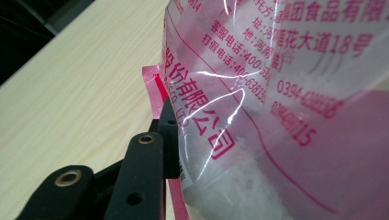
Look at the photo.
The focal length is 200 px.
Which sits in front relative to the camera, the point at (41, 148) or the point at (106, 176)?
The point at (106, 176) is the nearer one.

whats closer to the camera the point at (40, 133) or the point at (5, 108)
That's the point at (40, 133).

What's the length of the vector from the point at (75, 37) to the point at (106, 176)?
40.7 centimeters

Find the depth of the point at (68, 68).
It's about 32.4 centimeters away.

How far back from the lens is the point at (226, 27)?
The camera is 12.4 centimeters from the point at (226, 27).

the camera and the point at (75, 37) less than 58 centimeters apart?
Yes

Let me check the distance from the point at (68, 68) to the point at (5, 108).
Roughly 13.6 centimeters in a straight line.

